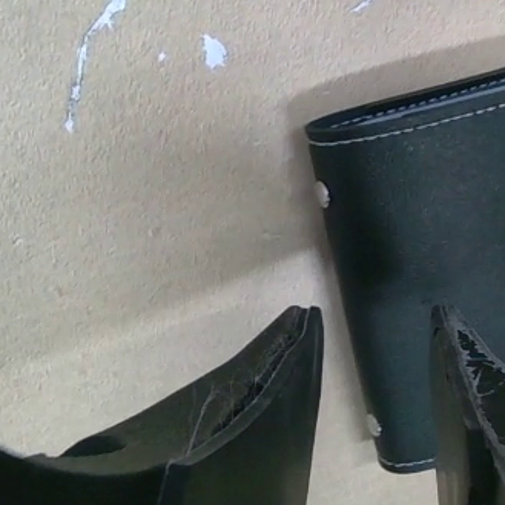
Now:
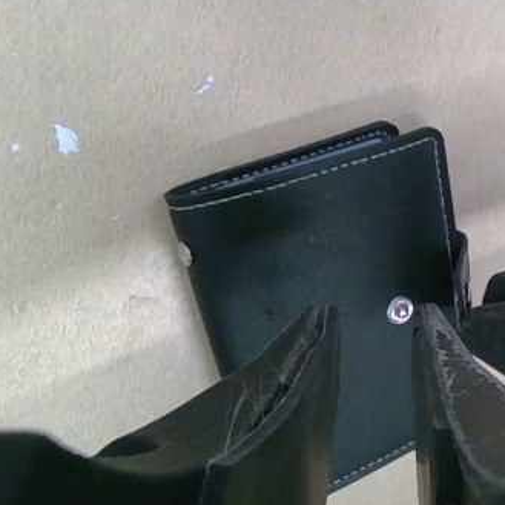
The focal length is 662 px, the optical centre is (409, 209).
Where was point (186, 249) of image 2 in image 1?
[324, 189]
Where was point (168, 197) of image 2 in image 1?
[309, 129]
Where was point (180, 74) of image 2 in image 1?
out of view
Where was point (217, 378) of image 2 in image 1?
[344, 326]
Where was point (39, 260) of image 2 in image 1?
[177, 182]
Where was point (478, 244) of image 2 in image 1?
out of view
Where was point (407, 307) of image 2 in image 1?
out of view
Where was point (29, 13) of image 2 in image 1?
out of view
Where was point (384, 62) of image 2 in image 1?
out of view
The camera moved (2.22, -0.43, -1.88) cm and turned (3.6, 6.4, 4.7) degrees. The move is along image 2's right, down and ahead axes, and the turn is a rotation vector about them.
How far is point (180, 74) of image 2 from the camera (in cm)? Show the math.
In image 1: out of view, so can't triangulate
Depth by eye ≈ 17.0 cm
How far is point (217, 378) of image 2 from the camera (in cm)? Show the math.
In image 1: (344, 326)
Lens distortion: small
Corrected for the turn = (344, 326) rotated by (-3.6, -6.4, -4.7) degrees = (279, 380)
Disparity in x = 279 − 217 = 62 px
Pixels from centre = 279 − 409 = -130 px
Depth = (focal length × move right − pixels from centre × move ahead) / disparity = (662 × 2.22 − (-130) × (-1.88)) / 62 = (1469.64 − 244.4) / 62 = 1225.24 / 62 = 19.8 cm
